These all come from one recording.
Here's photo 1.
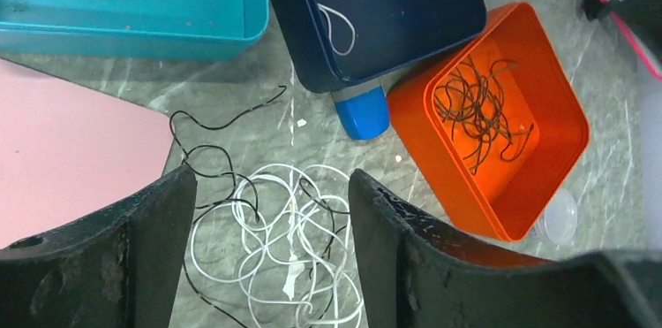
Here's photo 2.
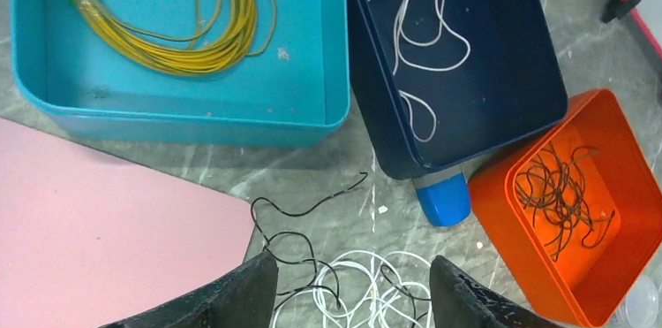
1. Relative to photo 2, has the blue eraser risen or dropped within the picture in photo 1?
risen
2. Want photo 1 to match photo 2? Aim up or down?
up
